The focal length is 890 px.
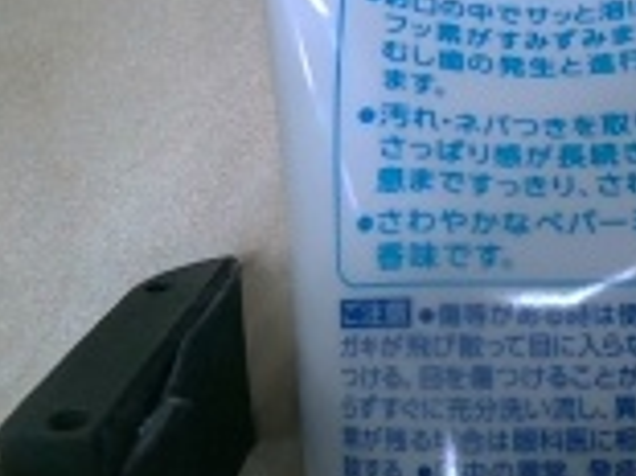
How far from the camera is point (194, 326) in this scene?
81 mm

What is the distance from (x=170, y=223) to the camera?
10.8 cm

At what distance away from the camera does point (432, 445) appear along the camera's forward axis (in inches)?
3.08

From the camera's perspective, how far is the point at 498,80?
88 mm

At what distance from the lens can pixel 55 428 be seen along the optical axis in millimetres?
67

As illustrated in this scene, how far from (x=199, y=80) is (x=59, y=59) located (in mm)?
16

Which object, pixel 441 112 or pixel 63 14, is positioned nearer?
pixel 441 112

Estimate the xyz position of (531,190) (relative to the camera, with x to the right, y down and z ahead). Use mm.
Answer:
(20, -4, 83)

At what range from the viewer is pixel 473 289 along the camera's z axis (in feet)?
0.262

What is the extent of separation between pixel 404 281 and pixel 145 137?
1.63 inches

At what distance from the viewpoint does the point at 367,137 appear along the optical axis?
0.280 feet

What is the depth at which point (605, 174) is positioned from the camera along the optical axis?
0.082 meters

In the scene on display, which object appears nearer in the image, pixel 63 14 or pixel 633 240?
pixel 633 240

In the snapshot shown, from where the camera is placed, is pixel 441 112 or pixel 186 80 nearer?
pixel 441 112

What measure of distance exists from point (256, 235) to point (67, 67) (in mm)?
29

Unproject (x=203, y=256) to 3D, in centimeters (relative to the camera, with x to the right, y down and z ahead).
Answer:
(-1.3, 0.2, 10.8)

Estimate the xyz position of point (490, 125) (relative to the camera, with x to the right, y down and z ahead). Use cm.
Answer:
(1.7, -1.1, 8.6)

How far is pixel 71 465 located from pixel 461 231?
0.038 metres

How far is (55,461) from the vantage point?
0.065 m
